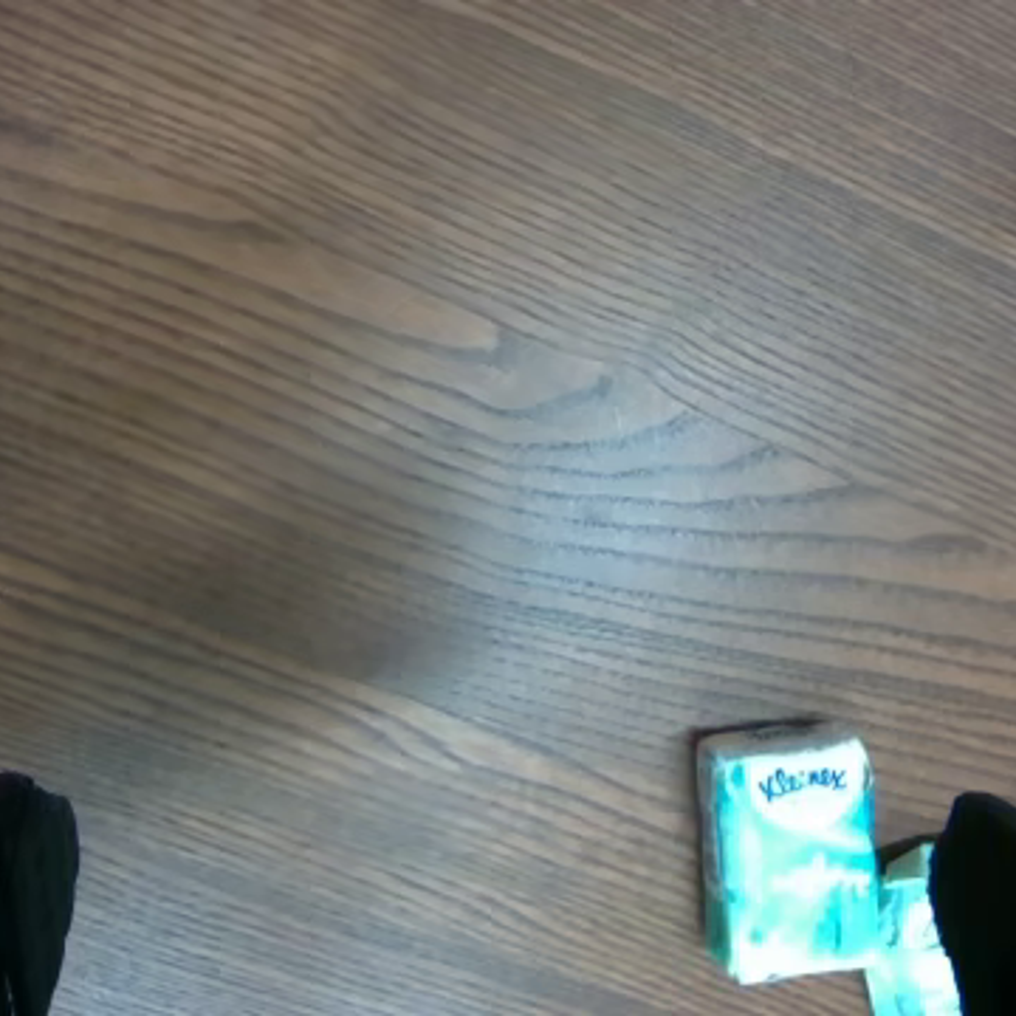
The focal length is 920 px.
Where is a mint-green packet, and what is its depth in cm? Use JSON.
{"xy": [783, 774], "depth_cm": 28.5}
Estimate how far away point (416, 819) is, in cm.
29.8
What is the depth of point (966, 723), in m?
0.32
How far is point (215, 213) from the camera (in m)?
0.28
